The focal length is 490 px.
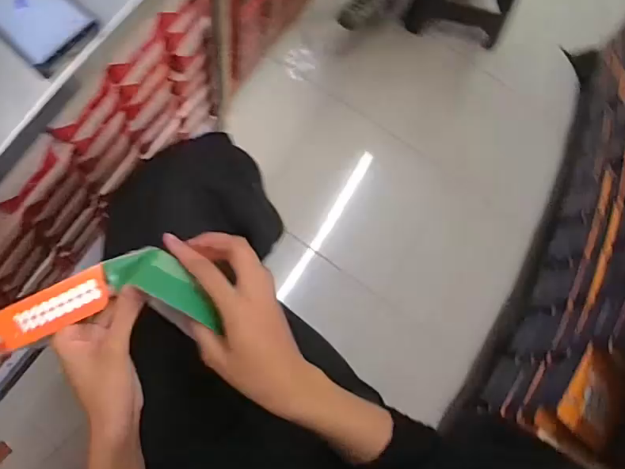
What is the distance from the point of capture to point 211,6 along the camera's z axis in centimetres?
73.8

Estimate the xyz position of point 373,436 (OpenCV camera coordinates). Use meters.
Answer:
(0.062, 0.170, 0.389)

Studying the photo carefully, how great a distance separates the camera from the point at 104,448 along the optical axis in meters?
0.33

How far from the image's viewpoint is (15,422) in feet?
3.30

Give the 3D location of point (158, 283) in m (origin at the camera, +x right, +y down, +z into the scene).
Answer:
(-0.117, 0.039, 0.361)

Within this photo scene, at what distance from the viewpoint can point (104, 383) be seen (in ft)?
1.08

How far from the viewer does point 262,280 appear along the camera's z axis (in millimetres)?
388

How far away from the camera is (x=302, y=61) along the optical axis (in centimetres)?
136.7

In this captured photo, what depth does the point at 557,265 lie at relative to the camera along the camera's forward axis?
1.09 meters

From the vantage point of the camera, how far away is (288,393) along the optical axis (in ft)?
1.19

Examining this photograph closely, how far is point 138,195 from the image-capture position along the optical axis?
53.9 centimetres

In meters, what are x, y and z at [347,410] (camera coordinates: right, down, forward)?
(0.037, 0.144, 0.385)
